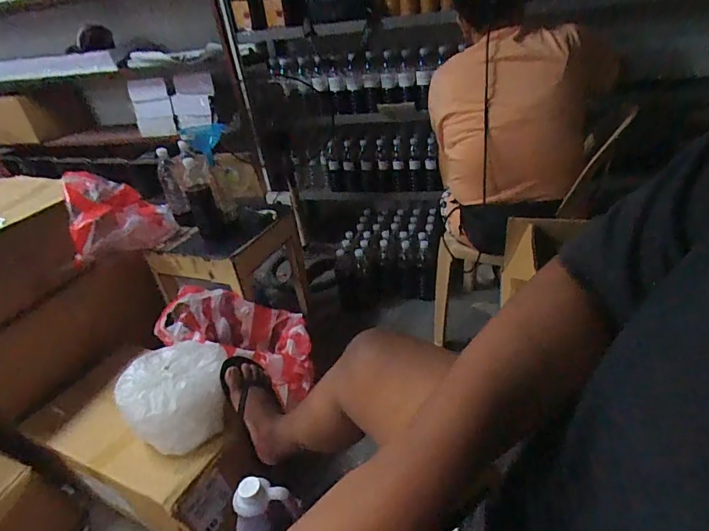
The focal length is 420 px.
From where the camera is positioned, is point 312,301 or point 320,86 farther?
point 312,301

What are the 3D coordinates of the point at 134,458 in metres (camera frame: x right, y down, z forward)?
(-0.486, 0.431, 0.970)

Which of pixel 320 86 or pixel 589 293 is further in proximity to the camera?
pixel 320 86

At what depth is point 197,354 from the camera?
1.03 meters

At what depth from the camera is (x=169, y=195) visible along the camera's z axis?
1.44 metres

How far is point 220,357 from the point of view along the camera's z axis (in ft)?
3.41

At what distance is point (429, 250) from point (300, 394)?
64.9cm

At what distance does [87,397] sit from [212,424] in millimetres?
451

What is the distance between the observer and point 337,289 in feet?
5.66

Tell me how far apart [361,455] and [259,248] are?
736 mm

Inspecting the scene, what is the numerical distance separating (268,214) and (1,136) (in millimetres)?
1806

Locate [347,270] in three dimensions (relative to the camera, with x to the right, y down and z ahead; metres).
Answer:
(-0.026, 0.019, 1.668)

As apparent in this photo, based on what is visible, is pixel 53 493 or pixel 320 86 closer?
pixel 53 493

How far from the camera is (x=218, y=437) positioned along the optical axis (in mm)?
961

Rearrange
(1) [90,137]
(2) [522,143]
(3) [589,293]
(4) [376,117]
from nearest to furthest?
(3) [589,293] < (2) [522,143] < (4) [376,117] < (1) [90,137]

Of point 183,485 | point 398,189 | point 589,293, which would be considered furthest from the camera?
point 398,189

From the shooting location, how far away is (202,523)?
0.91m

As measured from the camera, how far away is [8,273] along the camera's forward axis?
112.4 centimetres

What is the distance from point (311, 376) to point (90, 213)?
2.554ft

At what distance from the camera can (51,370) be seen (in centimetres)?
114.7

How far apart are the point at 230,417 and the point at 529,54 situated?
1.07m

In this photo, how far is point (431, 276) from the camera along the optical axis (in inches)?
62.54

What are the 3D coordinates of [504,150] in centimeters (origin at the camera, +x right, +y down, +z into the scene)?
(36.1, -27.5, 98.6)
